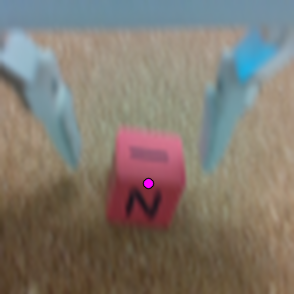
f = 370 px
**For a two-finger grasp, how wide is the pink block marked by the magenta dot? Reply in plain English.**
The real width of the pink block marked by the magenta dot is roughly 3.3 centimetres.

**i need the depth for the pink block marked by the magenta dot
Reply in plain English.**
From where the picture was taken, the pink block marked by the magenta dot is about 17.1 centimetres away.

